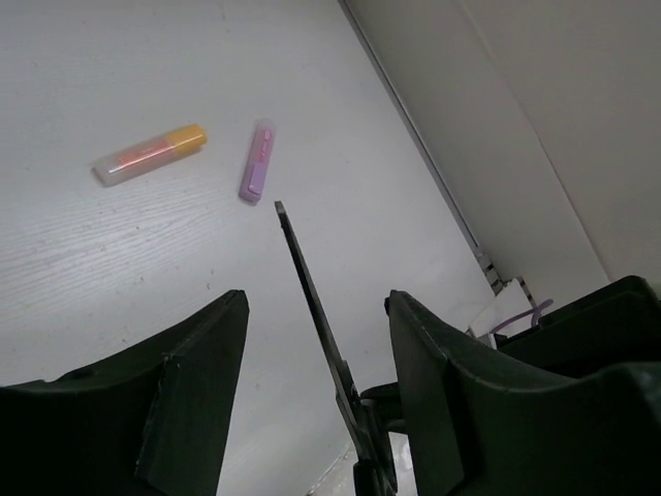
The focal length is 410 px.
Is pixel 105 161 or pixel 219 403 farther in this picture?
pixel 105 161

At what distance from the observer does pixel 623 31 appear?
0.532 metres

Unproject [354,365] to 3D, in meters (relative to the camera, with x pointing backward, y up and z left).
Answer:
(-0.480, -0.132, -0.025)

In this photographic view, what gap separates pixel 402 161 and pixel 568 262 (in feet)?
1.095

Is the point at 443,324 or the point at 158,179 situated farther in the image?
the point at 158,179

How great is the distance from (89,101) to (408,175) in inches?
17.84

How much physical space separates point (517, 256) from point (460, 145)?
9.00 inches

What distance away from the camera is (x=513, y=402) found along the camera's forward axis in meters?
0.047

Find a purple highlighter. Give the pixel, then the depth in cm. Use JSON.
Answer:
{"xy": [256, 161], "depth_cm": 47.3}

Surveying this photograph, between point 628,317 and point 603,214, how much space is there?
565 mm

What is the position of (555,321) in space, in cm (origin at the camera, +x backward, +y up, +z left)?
(-17.9, -3.0, -9.9)

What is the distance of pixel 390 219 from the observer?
0.602 m

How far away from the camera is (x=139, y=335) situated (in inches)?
13.97

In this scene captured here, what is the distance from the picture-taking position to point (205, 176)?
442 mm

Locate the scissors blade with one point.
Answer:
(310, 290)

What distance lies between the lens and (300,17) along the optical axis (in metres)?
0.629

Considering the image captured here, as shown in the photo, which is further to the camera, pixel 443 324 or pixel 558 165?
pixel 558 165

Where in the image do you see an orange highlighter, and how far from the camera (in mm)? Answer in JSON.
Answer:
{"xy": [150, 155], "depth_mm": 398}

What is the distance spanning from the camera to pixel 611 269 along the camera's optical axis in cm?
64.6

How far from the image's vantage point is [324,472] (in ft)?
1.358
